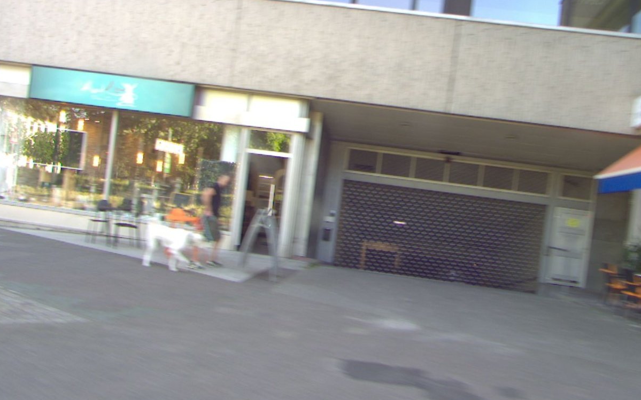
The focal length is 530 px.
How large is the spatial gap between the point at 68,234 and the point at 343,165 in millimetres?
6835

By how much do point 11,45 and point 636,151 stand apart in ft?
46.9

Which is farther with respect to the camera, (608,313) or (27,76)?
(27,76)

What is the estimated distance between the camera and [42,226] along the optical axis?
12.7 metres

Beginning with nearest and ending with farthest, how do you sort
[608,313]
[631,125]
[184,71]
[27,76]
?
[608,313] < [631,125] < [184,71] < [27,76]

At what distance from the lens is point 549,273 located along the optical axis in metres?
13.4

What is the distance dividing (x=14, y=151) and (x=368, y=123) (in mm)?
8577

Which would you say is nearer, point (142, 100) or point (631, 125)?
point (631, 125)

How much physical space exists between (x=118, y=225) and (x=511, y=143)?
8.89m

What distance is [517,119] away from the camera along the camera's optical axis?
10755 mm

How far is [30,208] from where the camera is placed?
12.8 m

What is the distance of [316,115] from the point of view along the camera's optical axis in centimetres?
1273

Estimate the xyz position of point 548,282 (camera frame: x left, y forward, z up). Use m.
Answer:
(-6.07, 13.42, -2.11)

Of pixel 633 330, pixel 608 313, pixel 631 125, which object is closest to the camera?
pixel 633 330

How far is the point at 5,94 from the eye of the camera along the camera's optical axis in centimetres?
1289

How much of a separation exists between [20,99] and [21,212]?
2476 millimetres

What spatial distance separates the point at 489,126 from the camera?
11.5 metres

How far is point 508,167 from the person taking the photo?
13.7m

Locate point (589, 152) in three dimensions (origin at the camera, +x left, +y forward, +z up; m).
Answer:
(-6.41, 12.01, 1.10)

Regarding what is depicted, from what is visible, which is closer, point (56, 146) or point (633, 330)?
point (633, 330)

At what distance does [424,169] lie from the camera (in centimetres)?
1413

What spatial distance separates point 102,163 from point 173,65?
4628 mm

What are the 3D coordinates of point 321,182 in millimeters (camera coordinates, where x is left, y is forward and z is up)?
(-69, 13962, 431)
